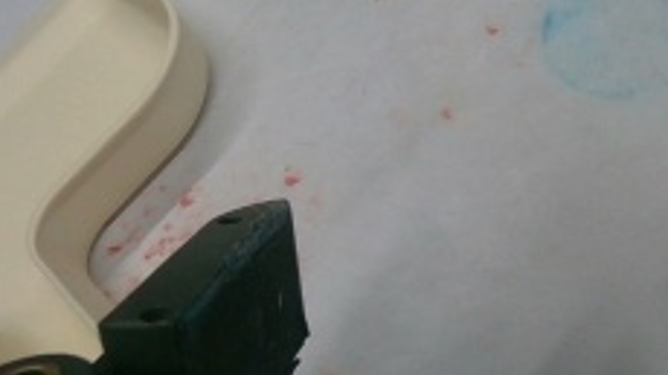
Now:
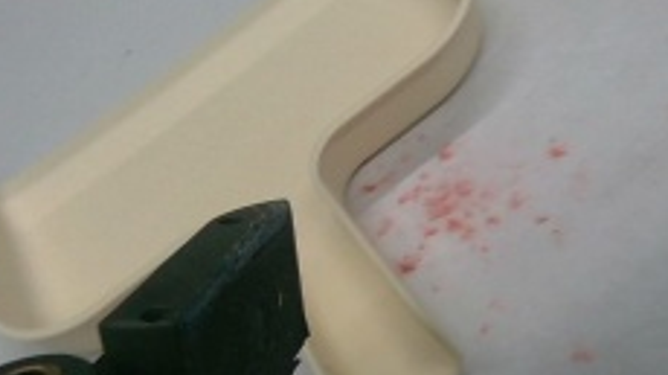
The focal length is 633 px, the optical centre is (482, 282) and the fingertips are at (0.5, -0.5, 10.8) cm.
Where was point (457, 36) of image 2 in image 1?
[170, 78]
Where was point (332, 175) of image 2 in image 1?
[62, 244]
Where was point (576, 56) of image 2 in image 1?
[303, 81]
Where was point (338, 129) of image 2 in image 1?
[54, 197]
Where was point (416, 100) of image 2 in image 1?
[144, 151]
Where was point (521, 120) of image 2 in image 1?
[256, 154]
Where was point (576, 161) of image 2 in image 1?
[310, 185]
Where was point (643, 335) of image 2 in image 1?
[382, 348]
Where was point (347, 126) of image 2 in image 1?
[64, 192]
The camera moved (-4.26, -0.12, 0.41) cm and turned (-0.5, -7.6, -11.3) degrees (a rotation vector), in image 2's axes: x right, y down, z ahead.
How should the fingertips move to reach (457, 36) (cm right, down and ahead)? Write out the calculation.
In image 1: (170, 78)
Lens distortion: small
Corrected for the turn = (170, 78) rotated by (0.5, 7.6, 11.3) degrees = (311, 36)
Shift in x = 311 - 457 = -146 px
Pixels from centre = 311 - 482 = -171 px
Depth = (focal length * move right - pixels from centre * move ahead) / shift = (633 * (-4.26) - (-171) * 0.41) / (-146) = (-2696.58 - (-70.11)) / (-146) = -2626.47 / (-146) = 18.0 cm
Right of the camera = (x - centre x) * depth / focal length = (457 - 482) * 18.0 / 633 = -0.7 cm
Down from the camera = (y - centre y) * depth / focal length = (36 - 282) * 18.0 / 633 = -7.0 cm
Offset = (right, down, depth) - fingertips = (-0.7, -7.0, 18.0) - (0.5, -0.5, 10.8) = (-1.2, -6.5, 7.2) cm
Between the fingers? no
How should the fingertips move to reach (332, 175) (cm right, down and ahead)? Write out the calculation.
In image 1: (62, 244)
Lens distortion: small
Corrected for the turn = (62, 244) rotated by (0.5, 7.6, 11.3) degrees = (187, 174)
Shift in x = 187 - 332 = -145 px
Pixels from centre = 187 - 482 = -295 px
Depth = (focal length * move right - pixels from centre * move ahead) / shift = (633 * (-4.26) - (-295) * 0.41) / (-145) = (-2696.58 - (-120.95)) / (-145) = -2575.63 / (-145) = 17.8 cm
Right of the camera = (x - centre x) * depth / focal length = (332 - 482) * 17.8 / 633 = -4.2 cm
Down from the camera = (y - centre y) * depth / focal length = (175 - 282) * 17.8 / 633 = -3.0 cm
Offset = (right, down, depth) - fingertips = (-4.2, -3.0, 17.8) - (0.5, -0.5, 10.8) = (-4.7, -2.5, 7.0) cm
Between the fingers? no
